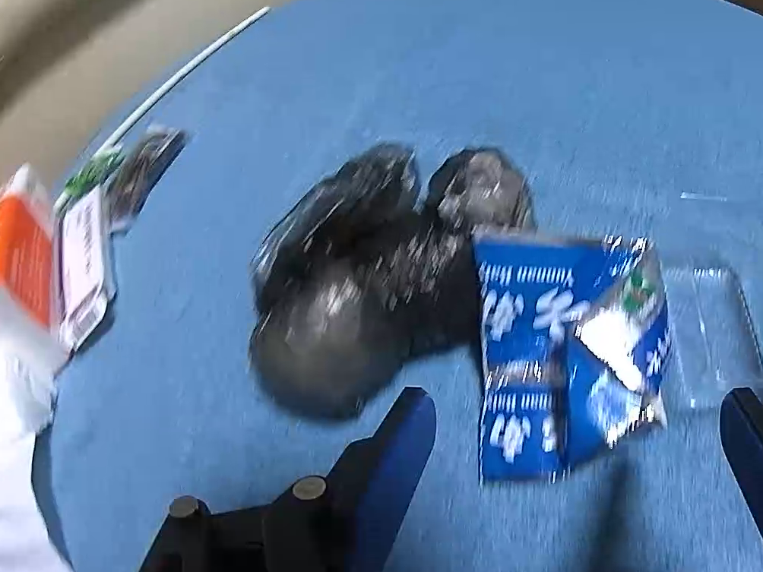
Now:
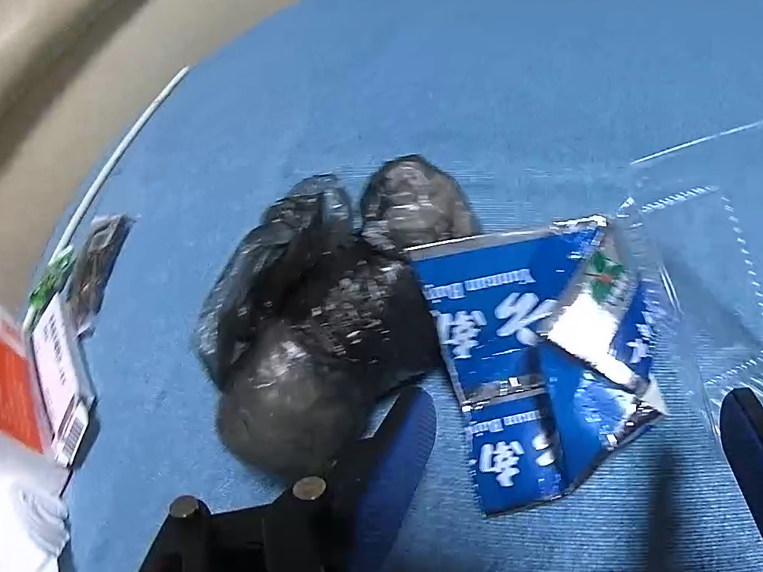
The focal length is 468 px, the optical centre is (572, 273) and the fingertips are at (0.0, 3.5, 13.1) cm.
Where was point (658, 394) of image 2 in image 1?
[661, 407]
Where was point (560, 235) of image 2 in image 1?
[607, 249]
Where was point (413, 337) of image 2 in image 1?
[459, 308]
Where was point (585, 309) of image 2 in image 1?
[614, 318]
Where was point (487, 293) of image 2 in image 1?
[532, 285]
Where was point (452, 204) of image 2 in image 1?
[519, 199]
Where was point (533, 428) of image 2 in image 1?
[544, 415]
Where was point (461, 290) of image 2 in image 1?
[510, 277]
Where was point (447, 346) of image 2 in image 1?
[485, 324]
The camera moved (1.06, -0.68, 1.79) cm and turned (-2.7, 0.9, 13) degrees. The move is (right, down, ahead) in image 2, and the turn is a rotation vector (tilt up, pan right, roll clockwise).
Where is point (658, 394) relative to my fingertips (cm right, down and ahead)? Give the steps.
Same point in image 1: (661, 407)
Lens distortion: small
Corrected for the turn = (661, 407) rotated by (2.7, -0.9, -13) degrees = (677, 361)
Shift in y = 361 − 394 = -33 px
Pixels from centre = 361 − 273 = 88 px
Depth = (focal length × move down − pixels from centre × move ahead) ÷ shift = (468 × (-0.68) − 88 × 1.79) ÷ (-33) = (-318.24 − 157.52) ÷ (-33) = -475.76 ÷ (-33) = 14.4 cm
Right of the camera ≈ 2.7 cm
Down from the camera ≈ 3.9 cm
Offset = (right, down, depth) − fingertips = (2.7, 3.9, 14.4) − (0.0, 3.5, 13.1) = (2.7, 0.4, 1.3) cm
If I closed now, would that point be between the fingertips? maybe
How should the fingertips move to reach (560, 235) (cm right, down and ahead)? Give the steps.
Same point in image 1: (607, 249)
Lens distortion: small
Corrected for the turn = (607, 249) rotated by (2.7, -0.9, -13) degrees = (591, 221)
Shift in x = 591 − 560 = 31 px
Pixels from centre = 591 − 572 = 19 px
Depth = (focal length × move right − pixels from centre × move ahead) ÷ shift = (468 × 1.06 − 19 × 1.79) ÷ 31 = (496.08 − 34.01) ÷ 31 = 462.07 ÷ 31 = 14.9 cm
Right of the camera = (x − centre x) × depth ÷ focal length = (560 − 572) × 14.9 ÷ 468 = -0.4 cm
Down from the camera = (y − centre y) × depth ÷ focal length = (235 − 273) × 14.9 ÷ 468 = -1.2 cm
Offset = (right, down, depth) − fingertips = (-0.4, -1.2, 14.9) − (0.0, 3.5, 13.1) = (-0.4, -4.7, 1.8) cm
If I closed now, would that point be between the fingertips? no
